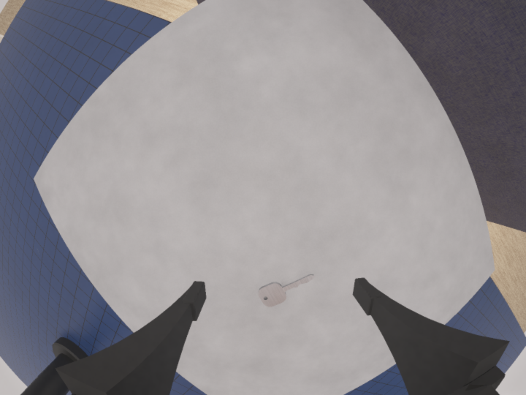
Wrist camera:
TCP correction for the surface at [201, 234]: 0.065 m left / 0.007 m up.
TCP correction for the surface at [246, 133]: 0.024 m left / 0.095 m up.
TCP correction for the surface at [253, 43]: 0.019 m left / 0.182 m up.
